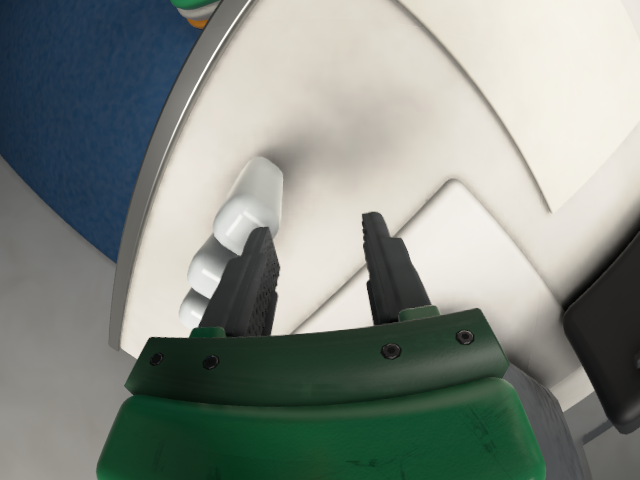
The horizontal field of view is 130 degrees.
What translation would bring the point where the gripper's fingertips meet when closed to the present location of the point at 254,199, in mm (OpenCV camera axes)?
(-35, -23, -2)

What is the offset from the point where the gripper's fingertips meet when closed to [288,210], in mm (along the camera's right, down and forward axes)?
(-31, -30, 124)

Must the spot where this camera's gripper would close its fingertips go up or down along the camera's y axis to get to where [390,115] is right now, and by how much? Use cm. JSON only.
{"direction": "up", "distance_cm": 10.8}

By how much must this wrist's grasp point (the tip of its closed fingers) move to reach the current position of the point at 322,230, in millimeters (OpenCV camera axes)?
(3, -11, 132)

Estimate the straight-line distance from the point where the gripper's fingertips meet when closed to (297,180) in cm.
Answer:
12.3

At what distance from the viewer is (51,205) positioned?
4.411 feet

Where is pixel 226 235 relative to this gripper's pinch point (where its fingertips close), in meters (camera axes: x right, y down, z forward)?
(-0.051, -0.004, -0.003)

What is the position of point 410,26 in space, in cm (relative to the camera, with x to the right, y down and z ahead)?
(7.5, -17.7, 17.9)

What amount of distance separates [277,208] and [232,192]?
2.9cm

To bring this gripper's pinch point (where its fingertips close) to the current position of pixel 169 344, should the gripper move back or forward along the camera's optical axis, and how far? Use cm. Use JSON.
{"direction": "back", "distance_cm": 8.6}

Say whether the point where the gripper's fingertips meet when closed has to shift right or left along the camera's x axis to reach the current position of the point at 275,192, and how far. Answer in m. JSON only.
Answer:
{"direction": "left", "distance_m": 0.029}

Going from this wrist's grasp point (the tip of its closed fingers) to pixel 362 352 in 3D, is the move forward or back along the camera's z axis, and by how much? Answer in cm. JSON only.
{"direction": "back", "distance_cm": 9.4}

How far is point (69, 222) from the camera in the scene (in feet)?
4.593

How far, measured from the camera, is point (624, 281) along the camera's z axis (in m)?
0.212

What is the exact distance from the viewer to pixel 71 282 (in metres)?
1.213

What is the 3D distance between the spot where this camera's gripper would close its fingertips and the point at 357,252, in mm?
148

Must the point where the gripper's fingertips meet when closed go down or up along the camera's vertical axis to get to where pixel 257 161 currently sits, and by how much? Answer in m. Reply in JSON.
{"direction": "up", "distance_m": 0.065}

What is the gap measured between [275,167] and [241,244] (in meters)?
0.104

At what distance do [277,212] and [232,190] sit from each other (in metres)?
0.033

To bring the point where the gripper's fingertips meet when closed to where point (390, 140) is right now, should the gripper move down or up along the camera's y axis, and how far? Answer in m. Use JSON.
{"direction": "up", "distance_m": 0.089}
